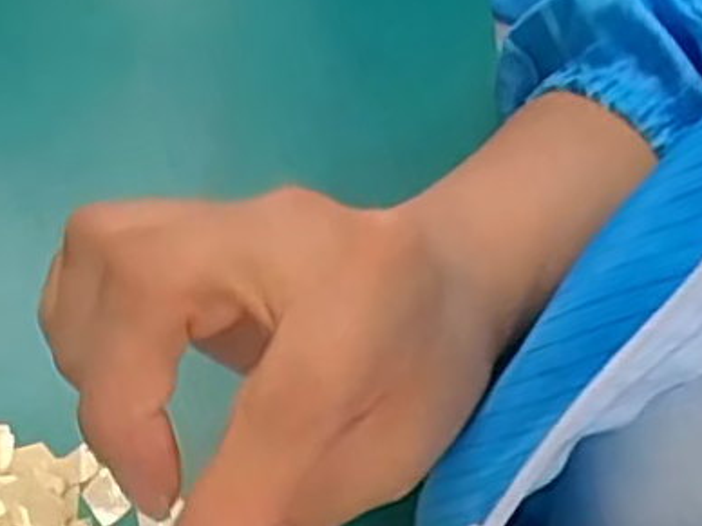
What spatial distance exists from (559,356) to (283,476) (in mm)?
86

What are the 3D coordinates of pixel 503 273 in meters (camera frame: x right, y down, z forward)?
(0.037, 0.002, 0.294)

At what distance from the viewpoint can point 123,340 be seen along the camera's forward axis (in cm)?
19.1

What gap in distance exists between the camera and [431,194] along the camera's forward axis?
325 millimetres

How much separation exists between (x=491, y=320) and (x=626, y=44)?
0.125m

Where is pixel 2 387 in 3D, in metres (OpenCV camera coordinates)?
(-0.111, 0.041, 0.341)

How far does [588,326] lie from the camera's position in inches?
9.81

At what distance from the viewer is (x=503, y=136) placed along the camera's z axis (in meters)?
0.359

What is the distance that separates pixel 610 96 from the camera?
1.180 ft

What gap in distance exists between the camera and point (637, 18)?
0.360 metres

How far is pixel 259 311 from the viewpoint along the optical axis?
0.685ft

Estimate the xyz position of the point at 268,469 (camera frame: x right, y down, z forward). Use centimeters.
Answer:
(-1.4, 3.5, 18.7)

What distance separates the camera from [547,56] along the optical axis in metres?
0.395

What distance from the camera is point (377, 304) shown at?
0.693 feet

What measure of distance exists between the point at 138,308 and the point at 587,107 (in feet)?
0.680

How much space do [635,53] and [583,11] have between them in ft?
0.073
